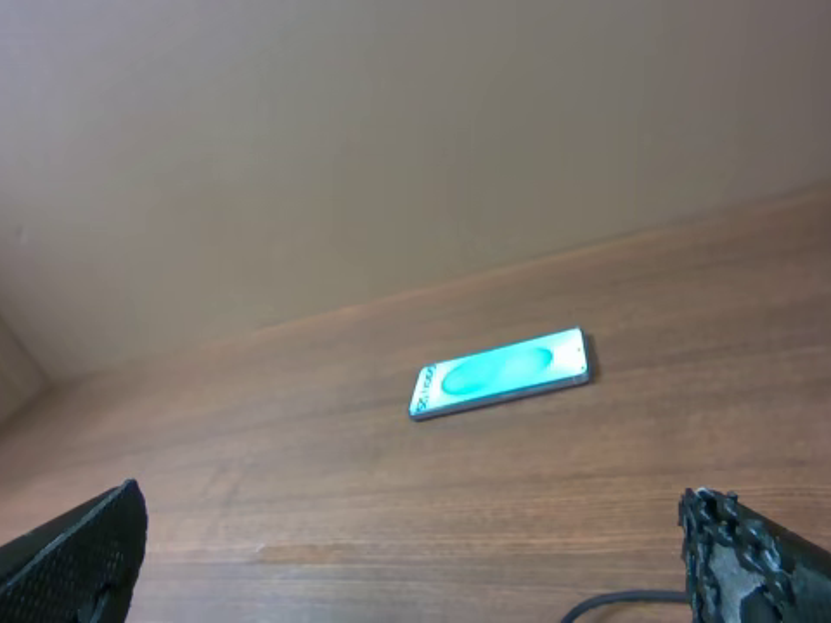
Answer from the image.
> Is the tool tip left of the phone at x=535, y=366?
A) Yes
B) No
A
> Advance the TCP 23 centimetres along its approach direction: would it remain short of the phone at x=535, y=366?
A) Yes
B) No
A
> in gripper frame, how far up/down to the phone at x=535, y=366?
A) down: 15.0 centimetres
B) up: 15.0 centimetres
A
